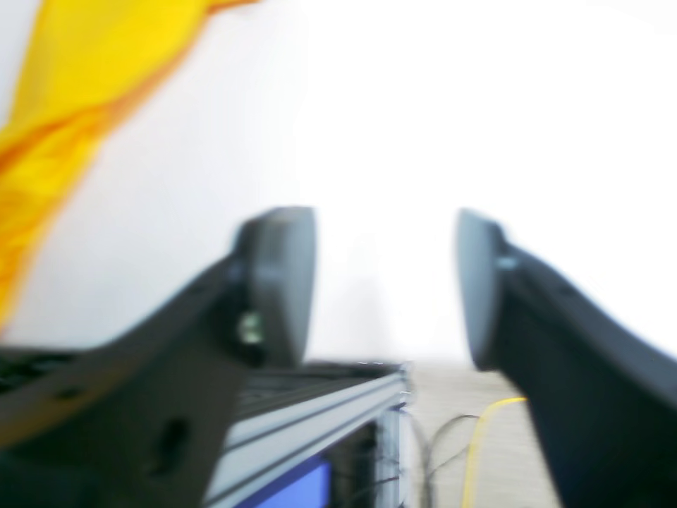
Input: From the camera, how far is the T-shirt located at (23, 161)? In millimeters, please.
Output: 281 mm.
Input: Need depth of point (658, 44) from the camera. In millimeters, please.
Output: 170 mm.
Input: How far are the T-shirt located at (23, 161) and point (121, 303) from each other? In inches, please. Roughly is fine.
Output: 5 in.
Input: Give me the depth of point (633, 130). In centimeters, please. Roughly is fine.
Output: 17 cm.
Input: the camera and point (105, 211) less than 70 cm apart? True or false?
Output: True.
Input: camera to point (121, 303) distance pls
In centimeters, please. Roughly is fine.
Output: 25 cm.
